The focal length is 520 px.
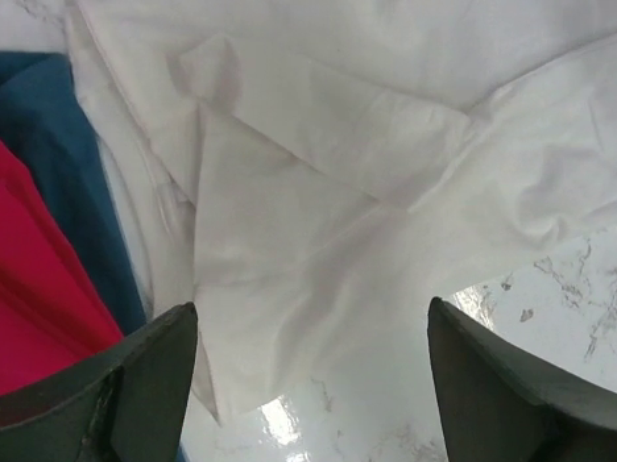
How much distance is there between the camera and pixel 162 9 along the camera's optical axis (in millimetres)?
304

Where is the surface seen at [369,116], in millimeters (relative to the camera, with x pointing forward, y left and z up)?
(309, -36, 68)

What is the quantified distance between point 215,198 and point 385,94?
11.8cm

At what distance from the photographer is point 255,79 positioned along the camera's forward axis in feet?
1.01

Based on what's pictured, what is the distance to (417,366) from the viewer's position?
33.5 cm

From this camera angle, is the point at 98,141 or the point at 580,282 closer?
the point at 98,141

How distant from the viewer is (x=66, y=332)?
0.780 ft

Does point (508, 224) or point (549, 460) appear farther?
point (508, 224)

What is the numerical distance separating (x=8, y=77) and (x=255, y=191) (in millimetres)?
147

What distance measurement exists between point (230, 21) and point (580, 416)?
0.29m

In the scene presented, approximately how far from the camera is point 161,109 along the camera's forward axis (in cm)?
30.8

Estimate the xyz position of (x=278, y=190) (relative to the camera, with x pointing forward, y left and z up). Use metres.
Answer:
(0.318, 0.018, 0.025)

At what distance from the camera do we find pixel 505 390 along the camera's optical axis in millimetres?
87

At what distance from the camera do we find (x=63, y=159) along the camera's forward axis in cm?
28.9

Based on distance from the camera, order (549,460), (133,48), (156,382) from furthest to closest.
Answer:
1. (133,48)
2. (156,382)
3. (549,460)

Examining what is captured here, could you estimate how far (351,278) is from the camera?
0.32 meters

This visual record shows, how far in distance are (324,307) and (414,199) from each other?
8.6 centimetres

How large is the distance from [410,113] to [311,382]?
177 mm

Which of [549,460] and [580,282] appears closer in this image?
[549,460]

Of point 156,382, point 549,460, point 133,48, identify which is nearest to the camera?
point 549,460

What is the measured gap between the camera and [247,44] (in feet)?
0.99

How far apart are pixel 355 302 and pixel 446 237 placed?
6.9 cm

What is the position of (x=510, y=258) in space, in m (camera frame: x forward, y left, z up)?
(0.326, -0.129, -0.018)
